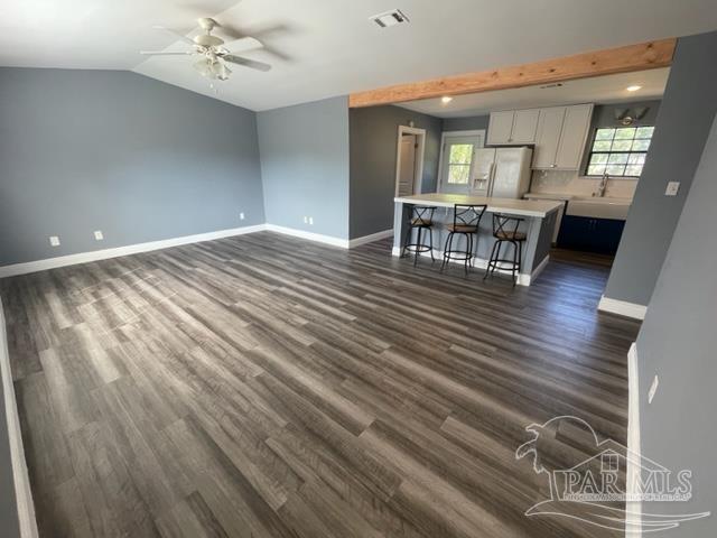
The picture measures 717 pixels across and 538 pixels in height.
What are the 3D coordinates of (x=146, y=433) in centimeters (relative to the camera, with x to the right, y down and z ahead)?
(-125, 96, 173)

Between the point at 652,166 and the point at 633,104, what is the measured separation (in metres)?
3.55

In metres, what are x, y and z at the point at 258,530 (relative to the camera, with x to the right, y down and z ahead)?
(-0.43, 1.13, 1.27)

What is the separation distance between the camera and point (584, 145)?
17.5 ft

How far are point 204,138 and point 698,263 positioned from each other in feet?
21.6

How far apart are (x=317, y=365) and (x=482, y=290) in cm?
239

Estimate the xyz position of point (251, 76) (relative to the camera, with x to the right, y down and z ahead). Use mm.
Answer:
(-1607, -2885, 4434)

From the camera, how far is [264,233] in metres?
6.61

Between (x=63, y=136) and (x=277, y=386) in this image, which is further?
(x=63, y=136)

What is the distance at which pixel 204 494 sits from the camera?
55.5 inches

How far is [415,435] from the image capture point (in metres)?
1.73

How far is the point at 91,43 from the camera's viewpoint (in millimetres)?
3354

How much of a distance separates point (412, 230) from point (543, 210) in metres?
1.98

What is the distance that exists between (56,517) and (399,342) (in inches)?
86.7

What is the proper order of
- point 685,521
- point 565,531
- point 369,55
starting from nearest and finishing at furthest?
point 685,521, point 565,531, point 369,55

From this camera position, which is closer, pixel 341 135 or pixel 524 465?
pixel 524 465

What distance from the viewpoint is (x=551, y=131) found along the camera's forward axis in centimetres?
555

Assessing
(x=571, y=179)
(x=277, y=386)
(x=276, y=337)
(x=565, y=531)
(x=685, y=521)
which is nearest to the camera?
(x=685, y=521)

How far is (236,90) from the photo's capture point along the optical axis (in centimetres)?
505

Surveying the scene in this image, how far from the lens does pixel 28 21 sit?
2.74m

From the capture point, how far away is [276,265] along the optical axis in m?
4.62

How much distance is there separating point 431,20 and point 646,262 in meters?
3.12

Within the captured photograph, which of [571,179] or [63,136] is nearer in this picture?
[63,136]
